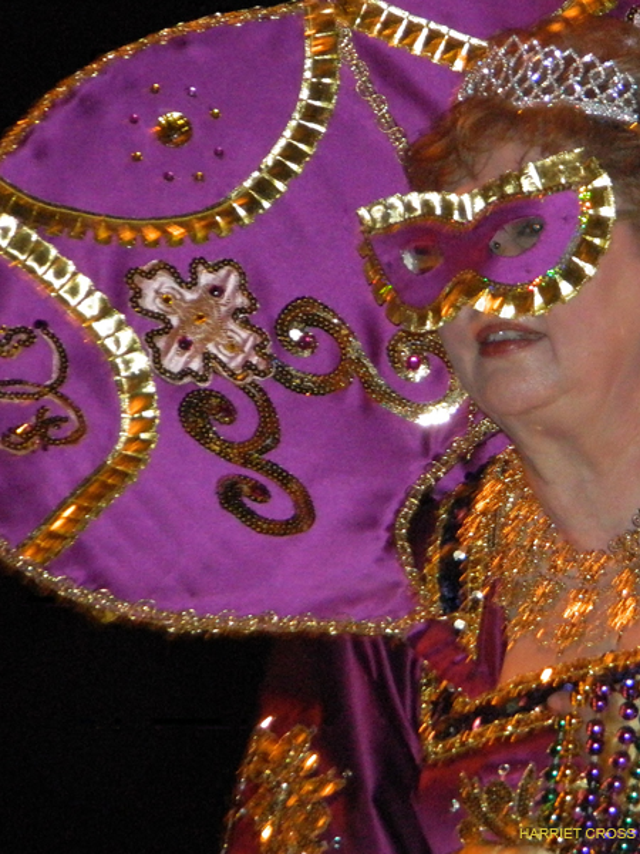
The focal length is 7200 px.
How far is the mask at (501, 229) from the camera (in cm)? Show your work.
Endpoints: (368, 279), (615, 216)
True size ≈ 16.0 cm
Size in pixels = sqrt((615 - 368)^2 + (279 - 216)^2) = 255 px
Distance from the camera = focal length * true size / size in pixels = 7200 * 16.0 / 255 = 451.8 cm
